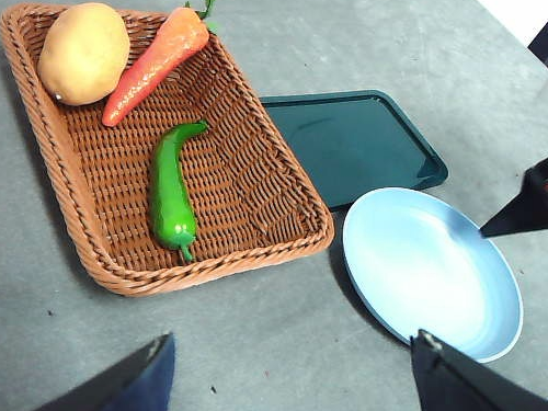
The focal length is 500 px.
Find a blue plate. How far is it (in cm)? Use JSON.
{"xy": [430, 271], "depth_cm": 51.2}
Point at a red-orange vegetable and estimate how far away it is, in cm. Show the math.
Pixel: (152, 64)
Opposite edges: (107, 101), (200, 18)
Size in the image = sqrt((200 - 107)**2 + (101 - 18)**2) = 125 px
Actual size ~ 12.1 cm
Depth = focal length * actual size / size in the image = 500 * 12.1 / 125 = 48.4 cm
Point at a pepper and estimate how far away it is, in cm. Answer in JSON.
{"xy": [170, 189], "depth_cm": 38.9}
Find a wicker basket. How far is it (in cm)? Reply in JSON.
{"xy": [58, 147], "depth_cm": 34.6}
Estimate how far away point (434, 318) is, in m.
0.475
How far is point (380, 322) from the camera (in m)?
0.447
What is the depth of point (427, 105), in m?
0.712
